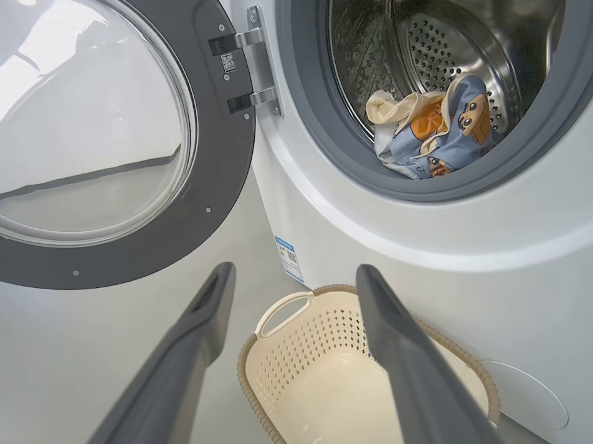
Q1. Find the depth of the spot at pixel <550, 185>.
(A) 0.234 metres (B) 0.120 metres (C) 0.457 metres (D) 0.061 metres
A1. A

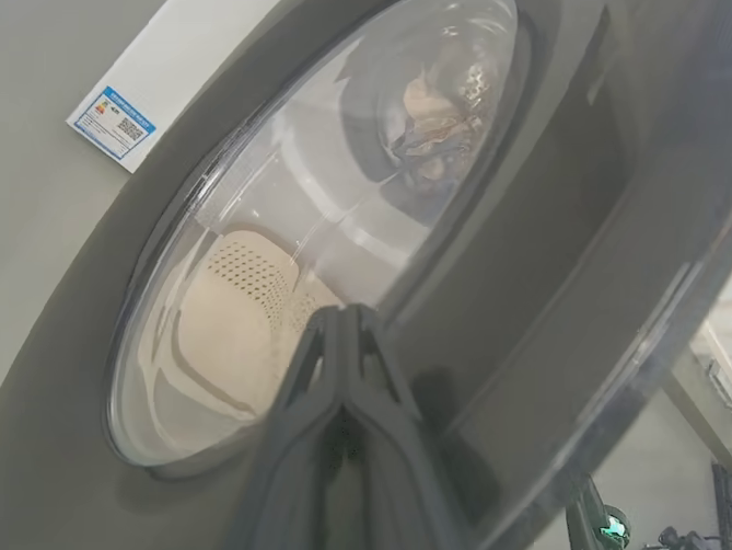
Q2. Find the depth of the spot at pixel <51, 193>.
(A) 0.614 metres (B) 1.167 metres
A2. A

